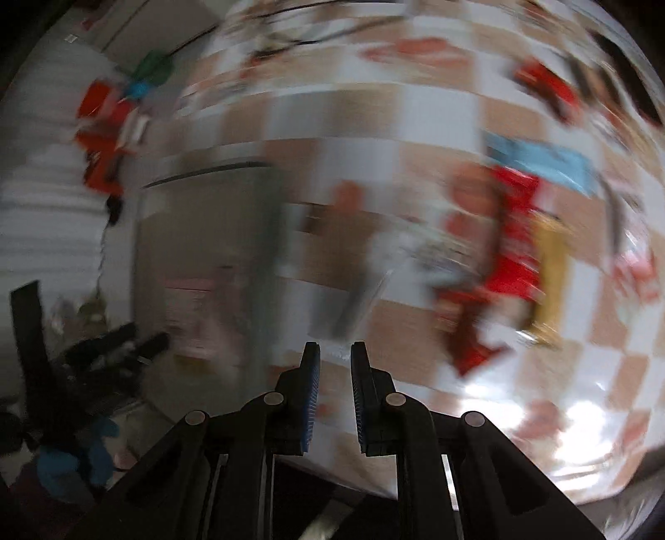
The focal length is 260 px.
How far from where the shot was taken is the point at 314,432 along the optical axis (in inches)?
8.73

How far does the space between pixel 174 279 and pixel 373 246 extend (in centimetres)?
23.3

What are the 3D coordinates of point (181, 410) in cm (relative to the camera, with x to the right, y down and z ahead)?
(-21.7, 17.9, 28.1)

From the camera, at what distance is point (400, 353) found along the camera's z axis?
0.630 feet

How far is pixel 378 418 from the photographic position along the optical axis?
0.07 meters

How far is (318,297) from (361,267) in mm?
44

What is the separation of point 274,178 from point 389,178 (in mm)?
105

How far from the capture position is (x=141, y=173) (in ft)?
3.98

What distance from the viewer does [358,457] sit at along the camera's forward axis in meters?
0.21

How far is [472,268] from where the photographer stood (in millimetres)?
170

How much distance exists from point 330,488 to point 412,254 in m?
0.26

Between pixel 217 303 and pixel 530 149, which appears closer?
pixel 530 149

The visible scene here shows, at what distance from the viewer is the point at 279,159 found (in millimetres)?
217

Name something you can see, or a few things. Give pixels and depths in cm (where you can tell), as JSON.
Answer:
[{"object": "clear-wrapped dark bar", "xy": [360, 291]}, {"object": "checkered table", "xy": [437, 328], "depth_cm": 18.2}, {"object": "yellow bar", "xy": [549, 283], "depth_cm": 13.9}, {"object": "tray", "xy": [200, 233], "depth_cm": 24.7}, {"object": "blue packet", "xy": [540, 160], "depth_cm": 13.6}]

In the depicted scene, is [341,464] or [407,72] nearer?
[407,72]

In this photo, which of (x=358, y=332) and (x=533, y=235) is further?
(x=358, y=332)

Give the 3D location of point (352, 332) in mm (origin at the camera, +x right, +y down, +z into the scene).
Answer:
(14, 39, 204)

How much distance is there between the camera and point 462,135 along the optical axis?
163 mm
